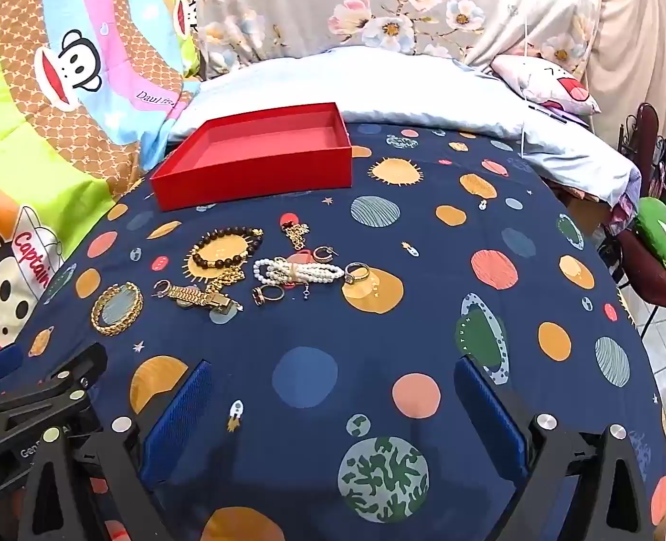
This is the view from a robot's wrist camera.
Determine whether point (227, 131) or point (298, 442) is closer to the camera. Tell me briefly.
Point (298, 442).

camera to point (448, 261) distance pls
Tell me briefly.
Approximately 24.4 cm.

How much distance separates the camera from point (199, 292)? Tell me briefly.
That's 22.5 cm.

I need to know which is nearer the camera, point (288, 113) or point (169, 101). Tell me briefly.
I'd say point (288, 113).

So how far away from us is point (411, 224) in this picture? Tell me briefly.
28.3 cm.

